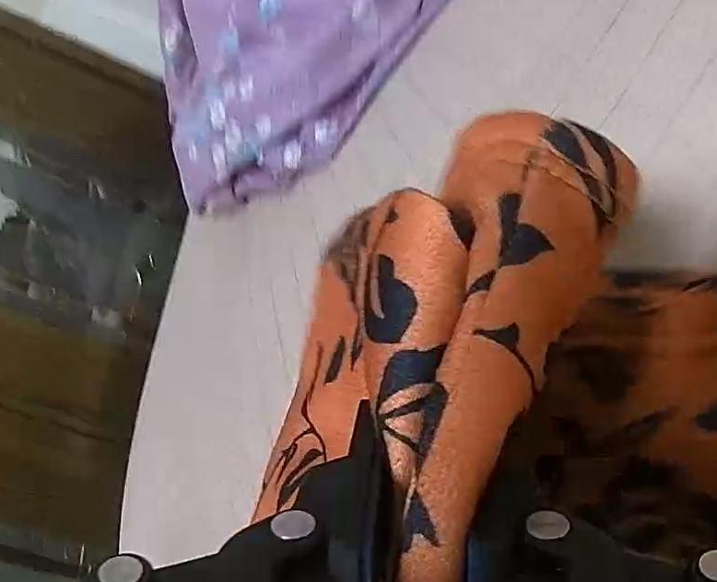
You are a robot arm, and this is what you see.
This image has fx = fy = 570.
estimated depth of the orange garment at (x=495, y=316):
95 mm
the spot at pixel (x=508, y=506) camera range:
85 mm
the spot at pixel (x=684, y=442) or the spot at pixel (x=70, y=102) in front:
The spot at pixel (x=684, y=442)
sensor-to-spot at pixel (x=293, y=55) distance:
452 mm
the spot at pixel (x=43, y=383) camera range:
990 mm
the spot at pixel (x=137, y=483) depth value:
644 mm
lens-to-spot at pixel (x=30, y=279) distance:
1004 mm
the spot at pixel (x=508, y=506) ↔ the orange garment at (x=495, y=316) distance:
32 mm
